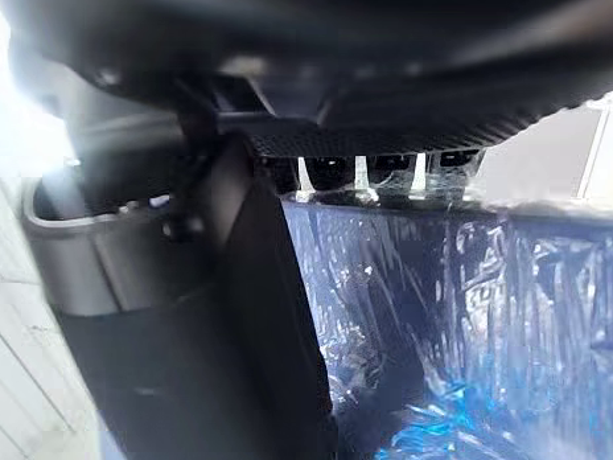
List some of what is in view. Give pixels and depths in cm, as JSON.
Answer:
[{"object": "shiny wrap", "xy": [550, 394], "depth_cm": 6.3}]

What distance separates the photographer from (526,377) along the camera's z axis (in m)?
0.07

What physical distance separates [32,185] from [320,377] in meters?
0.04

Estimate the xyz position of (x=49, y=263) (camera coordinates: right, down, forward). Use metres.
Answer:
(-0.027, 0.004, 0.045)

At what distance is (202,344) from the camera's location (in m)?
0.05

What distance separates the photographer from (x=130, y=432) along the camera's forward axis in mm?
52

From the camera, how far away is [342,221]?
92 millimetres

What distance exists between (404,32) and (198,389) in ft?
0.15

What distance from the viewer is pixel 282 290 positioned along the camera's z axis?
0.05m

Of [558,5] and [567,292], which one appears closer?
[558,5]

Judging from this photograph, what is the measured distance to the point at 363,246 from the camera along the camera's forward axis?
9.0 centimetres

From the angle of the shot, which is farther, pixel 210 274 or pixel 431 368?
pixel 431 368

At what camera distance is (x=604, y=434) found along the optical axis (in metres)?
0.06

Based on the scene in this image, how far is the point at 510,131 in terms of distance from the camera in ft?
0.21

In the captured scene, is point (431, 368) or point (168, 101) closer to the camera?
point (168, 101)

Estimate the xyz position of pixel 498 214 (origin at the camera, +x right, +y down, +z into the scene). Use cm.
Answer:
(3.3, -0.3, 6.6)

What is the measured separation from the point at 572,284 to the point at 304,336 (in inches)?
1.73

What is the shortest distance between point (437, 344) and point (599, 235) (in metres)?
0.04
